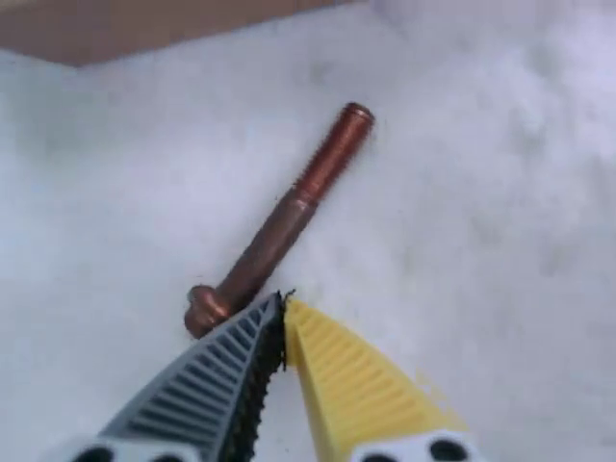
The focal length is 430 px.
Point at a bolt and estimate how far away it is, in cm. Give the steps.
Position in the image: (280, 217)
Opposite edges: (190, 332), (372, 115)
Apparent size = √((372 − 190)² + (332 − 115)²) = 283 px
Actual size ≈ 8.8 cm
Depth = focal length × actual size ÷ apparent size = 430 × 8.8 ÷ 283 = 13.4 cm
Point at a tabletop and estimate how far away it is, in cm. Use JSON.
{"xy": [481, 192], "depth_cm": 14.2}
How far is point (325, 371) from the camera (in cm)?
10.1
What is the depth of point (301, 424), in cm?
14.7
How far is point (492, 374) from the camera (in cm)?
14.8
